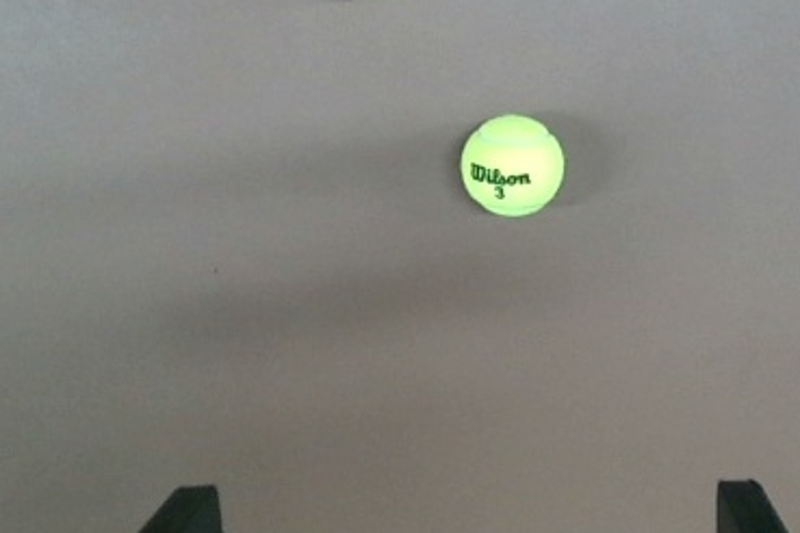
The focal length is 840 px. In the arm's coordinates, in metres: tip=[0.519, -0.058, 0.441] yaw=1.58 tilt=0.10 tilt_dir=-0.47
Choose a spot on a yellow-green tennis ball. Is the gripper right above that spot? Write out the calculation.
Yellow-green tennis ball: at (512, 157)
Spot straight below the gripper: (528, 164)
Gap right in the image ≈ -0.010 m
Gap up in the image ≈ 0.004 m
Image right, in the arm's axes = (cos(yaw), sin(yaw)) = (cos(1.58), sin(1.58)) = (-0.009, 1.000)
Image up, in the arm's axes = (-sin(yaw), cos(yaw)) = (-1.000, -0.009)
Move = gap right × image right + gap up × image up = -0.010 × (-0.009, 1.000) + 0.004 × (-1.000, -0.009) = (-0.004, -0.010) m
New position = tip + move = (0.519, -0.058) + (-0.004, -0.010) = (0.515, -0.068) m
Distance to move = √((-0.004)² + (-0.010)²) = 0.011 m
Lined up (within 0.02 m)? 0.011 < 0.02, so yes
